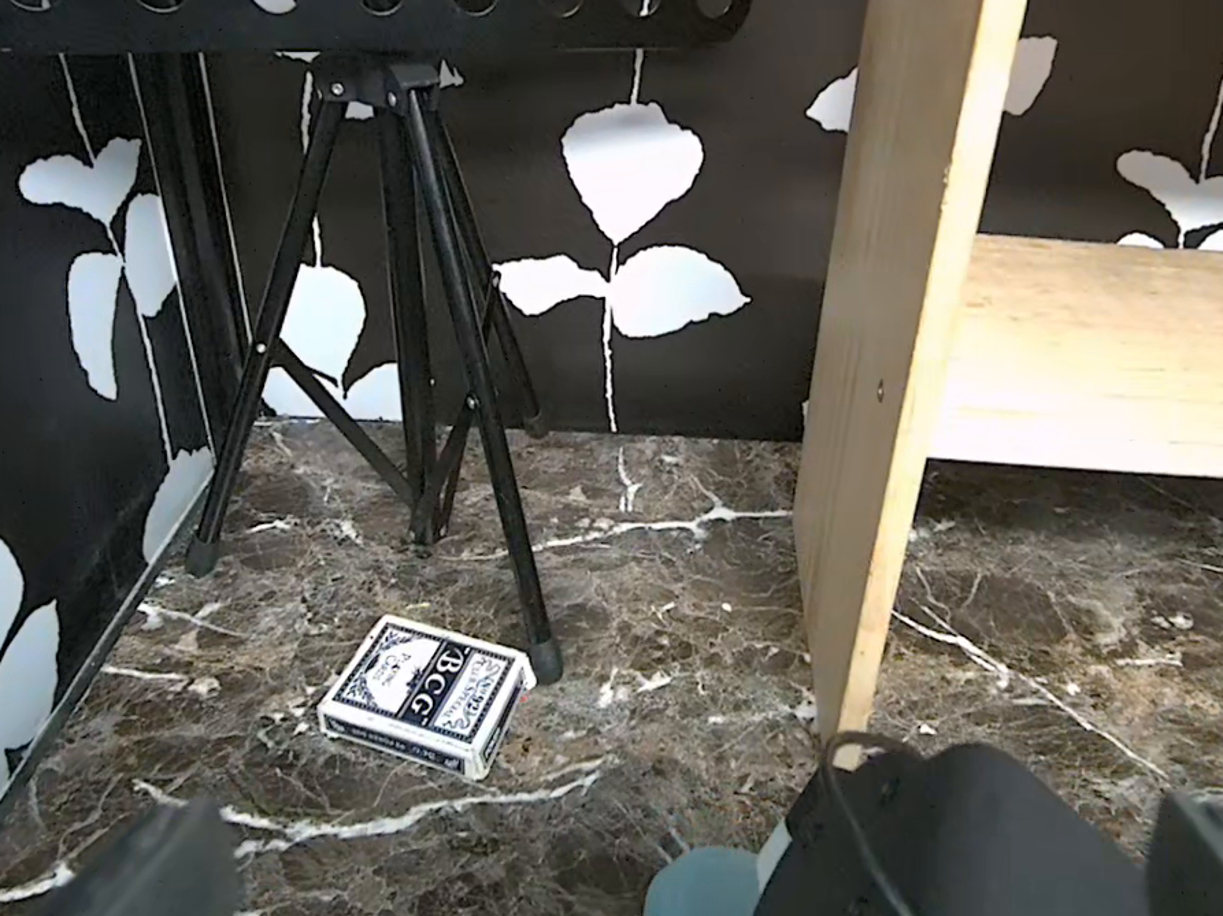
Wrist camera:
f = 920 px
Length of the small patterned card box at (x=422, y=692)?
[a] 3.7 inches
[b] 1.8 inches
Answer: [a]
